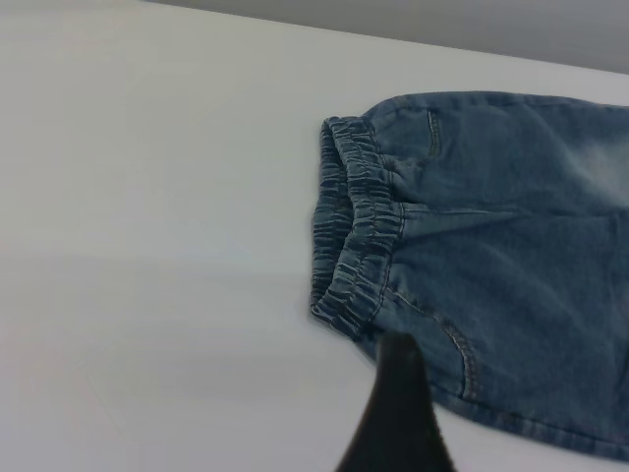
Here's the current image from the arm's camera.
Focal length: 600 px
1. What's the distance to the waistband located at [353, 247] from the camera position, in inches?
The camera is 19.8 inches from the waistband located at [353, 247].
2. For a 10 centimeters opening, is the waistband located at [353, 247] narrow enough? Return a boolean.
True
